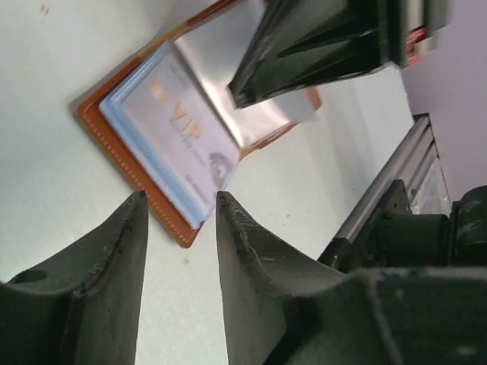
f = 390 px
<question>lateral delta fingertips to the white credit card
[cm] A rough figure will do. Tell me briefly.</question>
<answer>Roughly 1 cm to the left.</answer>
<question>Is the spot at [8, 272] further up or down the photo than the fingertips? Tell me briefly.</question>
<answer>The spot at [8, 272] is further down in the photo.</answer>
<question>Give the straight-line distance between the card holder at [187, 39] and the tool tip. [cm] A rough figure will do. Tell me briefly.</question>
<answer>Looks like 14 cm.</answer>
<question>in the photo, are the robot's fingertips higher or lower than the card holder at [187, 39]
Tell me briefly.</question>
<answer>The robot's fingertips are lower in the photo.</answer>
